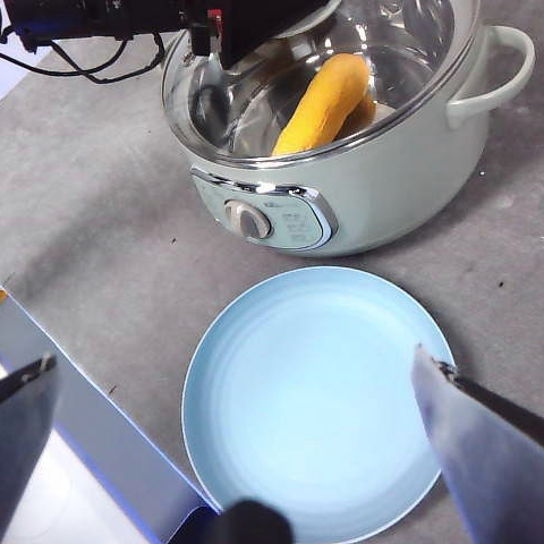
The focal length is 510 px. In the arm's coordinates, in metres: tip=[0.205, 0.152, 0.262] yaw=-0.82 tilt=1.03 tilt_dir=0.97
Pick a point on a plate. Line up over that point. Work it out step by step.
Plate: pixel (302, 419)
Spot straight below the gripper: (363, 525)
Offset right in the image ~ -0.036 m
Offset up in the image ~ 0.072 m
Image right, in the arm's axes = (cos(yaw), sin(yaw)) = (cos(-0.82), sin(-0.82)) = (0.682, -0.731)
Image up, in the arm's axes = (-sin(yaw), cos(yaw)) = (0.731, 0.682)
Move = offset right * image right + offset up * image up = -0.036 * (0.682, -0.731) + 0.072 * (0.731, 0.682) = (0.028, 0.075) m
New position = tip + move = (0.205, 0.152) + (0.028, 0.075) = (0.233, 0.227) m
Length of the move = sqrt(0.028**2 + 0.075**2) = 0.080 m
Lined up before the move (within 0.02 m)? 0.080 >= 0.02, so no
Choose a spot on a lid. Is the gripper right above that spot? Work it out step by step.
Lid: pixel (228, 116)
Spot straight below the gripper: (363, 525)
Offset right in the image ~ -0.071 m
Offset up in the image ~ 0.337 m
Image right, in the arm's axes = (cos(yaw), sin(yaw)) = (cos(-0.82), sin(-0.82)) = (0.682, -0.731)
Image up, in the arm's axes = (-sin(yaw), cos(yaw)) = (0.731, 0.682)
Move = offset right * image right + offset up * image up = -0.071 * (0.682, -0.731) + 0.337 * (0.731, 0.682) = (0.198, 0.282) m
New position = tip + move = (0.205, 0.152) + (0.198, 0.282) = (0.403, 0.434) m
Length of the move = sqrt(0.198**2 + 0.282**2) = 0.345 m
Lined up (within 0.02 m)? 0.345 >= 0.02, so no
